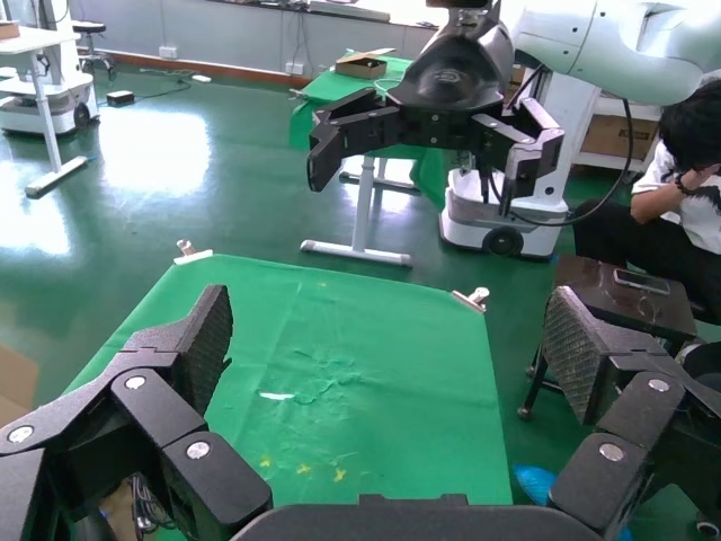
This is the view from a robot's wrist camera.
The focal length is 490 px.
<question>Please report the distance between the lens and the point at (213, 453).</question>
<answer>The depth is 84 mm.</answer>
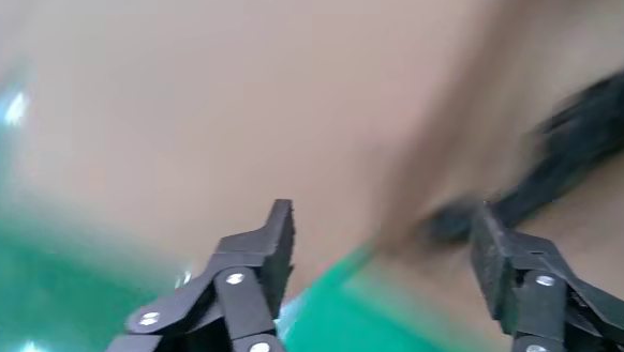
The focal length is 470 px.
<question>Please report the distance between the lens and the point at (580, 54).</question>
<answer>The depth is 233 mm.</answer>
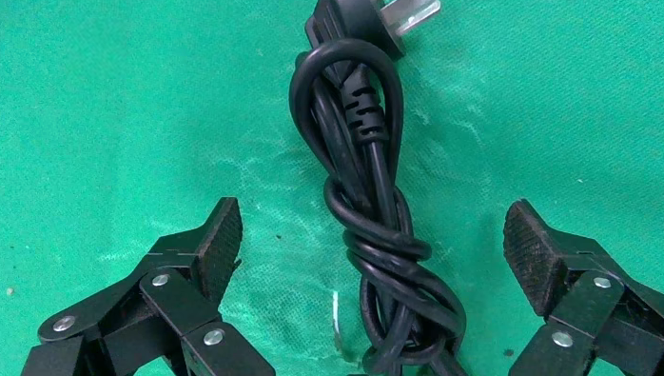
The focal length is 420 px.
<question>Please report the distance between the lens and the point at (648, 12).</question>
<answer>The depth is 143 mm.</answer>
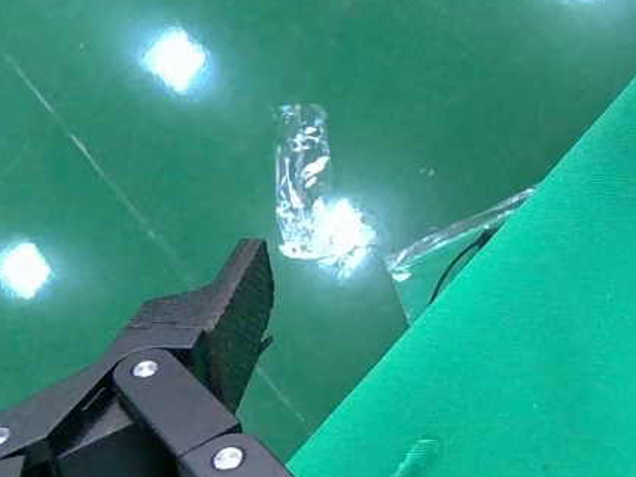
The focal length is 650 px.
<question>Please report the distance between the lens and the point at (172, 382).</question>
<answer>The depth is 107 mm.</answer>
